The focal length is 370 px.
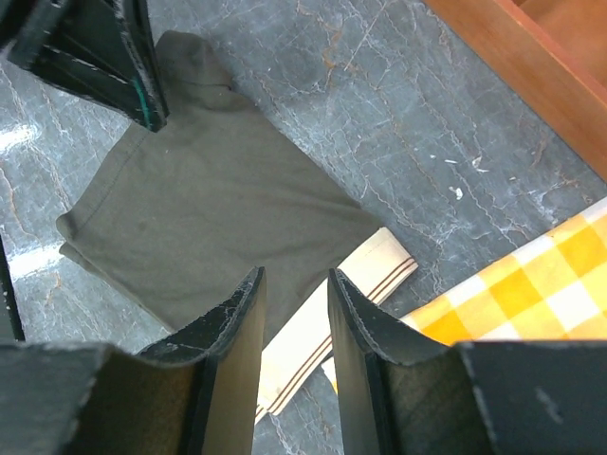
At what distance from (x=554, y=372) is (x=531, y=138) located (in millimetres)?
272

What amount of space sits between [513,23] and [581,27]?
3.03 inches

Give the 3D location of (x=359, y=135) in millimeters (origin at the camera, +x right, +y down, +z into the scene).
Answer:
(42, -68, 270)

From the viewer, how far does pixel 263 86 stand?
0.282m

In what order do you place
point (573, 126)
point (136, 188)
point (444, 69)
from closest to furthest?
point (573, 126) < point (444, 69) < point (136, 188)

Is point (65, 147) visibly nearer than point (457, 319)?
No

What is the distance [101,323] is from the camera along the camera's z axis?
284 mm

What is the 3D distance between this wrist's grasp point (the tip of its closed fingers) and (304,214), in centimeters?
12.6

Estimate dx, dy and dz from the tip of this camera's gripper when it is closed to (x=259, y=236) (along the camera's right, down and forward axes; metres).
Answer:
(-0.029, -0.015, 0.125)

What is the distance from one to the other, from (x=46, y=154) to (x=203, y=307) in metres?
0.182

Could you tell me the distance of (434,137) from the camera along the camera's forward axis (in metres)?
0.263

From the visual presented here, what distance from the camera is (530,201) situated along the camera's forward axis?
25.2 cm

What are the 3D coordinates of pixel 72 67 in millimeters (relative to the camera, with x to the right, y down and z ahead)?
(-131, -92, 210)

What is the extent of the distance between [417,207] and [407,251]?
0.109 feet

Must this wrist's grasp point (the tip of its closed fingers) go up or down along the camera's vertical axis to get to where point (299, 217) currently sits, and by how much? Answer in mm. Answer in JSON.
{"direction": "up", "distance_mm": 29}

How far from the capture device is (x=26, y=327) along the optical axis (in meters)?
0.292

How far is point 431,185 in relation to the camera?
26.1 centimetres

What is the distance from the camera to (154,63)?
0.229 meters

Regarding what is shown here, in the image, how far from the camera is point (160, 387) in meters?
0.046

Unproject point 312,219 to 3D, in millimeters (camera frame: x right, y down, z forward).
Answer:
(8, -7, 270)

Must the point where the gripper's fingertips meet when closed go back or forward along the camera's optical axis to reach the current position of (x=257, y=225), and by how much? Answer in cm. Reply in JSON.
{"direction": "forward", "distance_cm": 12.6}

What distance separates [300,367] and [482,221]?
0.163 meters

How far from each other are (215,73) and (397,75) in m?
0.138

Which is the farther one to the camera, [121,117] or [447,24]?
[121,117]

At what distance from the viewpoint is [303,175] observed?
273mm

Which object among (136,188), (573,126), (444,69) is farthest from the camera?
(136,188)

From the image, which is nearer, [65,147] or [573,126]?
[573,126]
